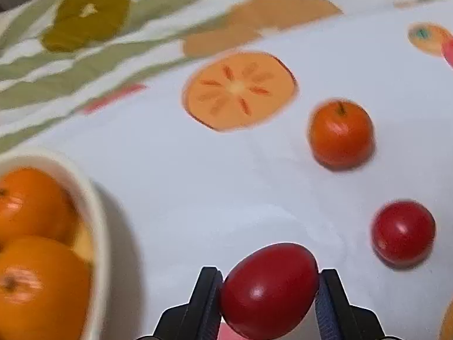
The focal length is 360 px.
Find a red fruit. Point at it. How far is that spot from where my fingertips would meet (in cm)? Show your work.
Where the fingertips would meet: pixel (268, 281), depth ≈ 13.1 cm
Red fruit: pixel (404, 226), depth ≈ 15.8 cm
Ahead = object depth - fingertip depth = 15.8 - 13.1 = 2.7 cm
Right of the fingertips ≈ 6.2 cm
Down from the fingertips ≈ -1.7 cm
Distance = √(ahead² + right² + down²) = √(2.7² + 6.2² + (-1.7)²) = 7.0 cm
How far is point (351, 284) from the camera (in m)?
0.170
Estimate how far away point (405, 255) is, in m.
0.159
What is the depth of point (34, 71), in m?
0.635
